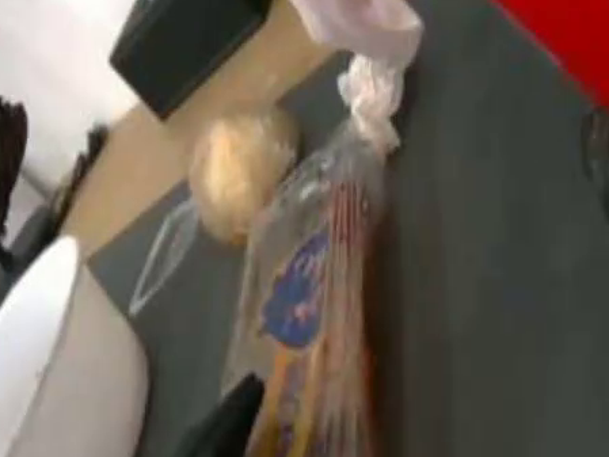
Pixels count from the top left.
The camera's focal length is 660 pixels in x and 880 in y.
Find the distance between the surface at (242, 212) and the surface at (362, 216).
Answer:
~0.153 m.
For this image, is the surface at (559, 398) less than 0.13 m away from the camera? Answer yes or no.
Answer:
No.
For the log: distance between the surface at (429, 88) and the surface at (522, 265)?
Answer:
~0.142 m.
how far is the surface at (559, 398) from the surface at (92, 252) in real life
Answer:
~0.665 m.
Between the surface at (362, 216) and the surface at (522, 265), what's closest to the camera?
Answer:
The surface at (522, 265).
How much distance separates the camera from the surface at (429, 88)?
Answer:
~0.429 m.
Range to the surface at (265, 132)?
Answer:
~0.508 m.
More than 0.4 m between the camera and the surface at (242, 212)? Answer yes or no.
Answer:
Yes.
